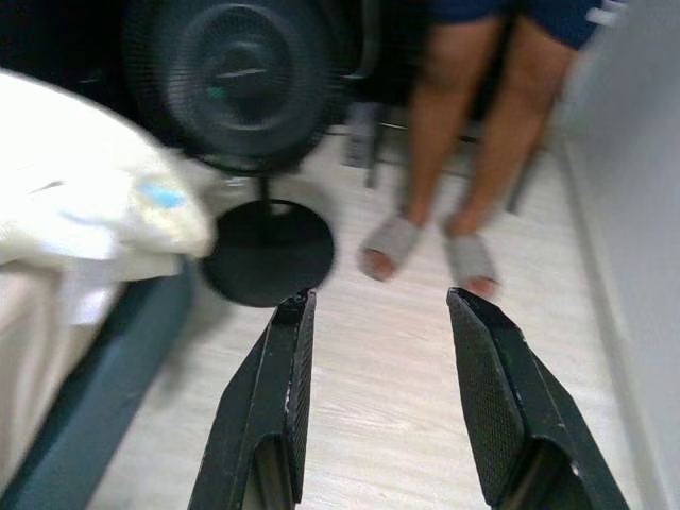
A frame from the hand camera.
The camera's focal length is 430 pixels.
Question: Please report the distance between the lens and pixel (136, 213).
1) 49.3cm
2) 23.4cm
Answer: 1

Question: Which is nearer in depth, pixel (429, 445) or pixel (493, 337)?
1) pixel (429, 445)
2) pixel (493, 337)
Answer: 2

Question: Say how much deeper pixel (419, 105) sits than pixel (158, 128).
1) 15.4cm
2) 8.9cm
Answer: 1

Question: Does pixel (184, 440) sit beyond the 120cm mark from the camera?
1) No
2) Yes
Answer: 1

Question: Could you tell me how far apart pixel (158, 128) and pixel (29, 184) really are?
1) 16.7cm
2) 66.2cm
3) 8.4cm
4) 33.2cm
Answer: 4

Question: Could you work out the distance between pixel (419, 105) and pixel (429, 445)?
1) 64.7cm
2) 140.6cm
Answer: 1

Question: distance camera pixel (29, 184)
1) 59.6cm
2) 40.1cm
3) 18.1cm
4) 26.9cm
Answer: 2

